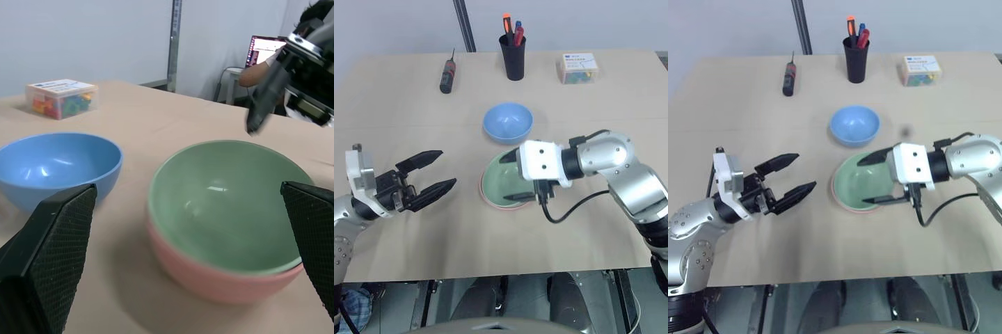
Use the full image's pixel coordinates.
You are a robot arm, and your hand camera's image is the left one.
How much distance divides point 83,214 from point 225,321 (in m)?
0.16

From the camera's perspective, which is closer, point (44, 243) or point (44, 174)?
point (44, 243)

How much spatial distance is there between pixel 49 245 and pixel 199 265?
0.12m

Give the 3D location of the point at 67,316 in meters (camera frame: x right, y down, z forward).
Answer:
(-0.026, 0.039, 0.072)

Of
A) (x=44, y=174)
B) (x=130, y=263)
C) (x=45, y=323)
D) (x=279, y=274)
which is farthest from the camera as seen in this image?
(x=44, y=174)

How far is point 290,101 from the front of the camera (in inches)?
8.28

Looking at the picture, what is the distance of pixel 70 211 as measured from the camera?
0.08m

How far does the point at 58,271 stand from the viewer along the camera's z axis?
0.221 feet

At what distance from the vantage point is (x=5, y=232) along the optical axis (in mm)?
262

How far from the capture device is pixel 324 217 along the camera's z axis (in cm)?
7.6

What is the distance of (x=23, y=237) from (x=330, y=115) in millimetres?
211

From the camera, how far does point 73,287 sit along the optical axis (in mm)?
76

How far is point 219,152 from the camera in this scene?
256mm

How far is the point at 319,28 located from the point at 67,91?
486 mm

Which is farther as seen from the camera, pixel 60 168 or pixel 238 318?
pixel 60 168

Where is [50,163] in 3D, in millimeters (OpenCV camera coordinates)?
(-145, -4, 342)

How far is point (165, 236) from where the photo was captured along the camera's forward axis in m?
0.18
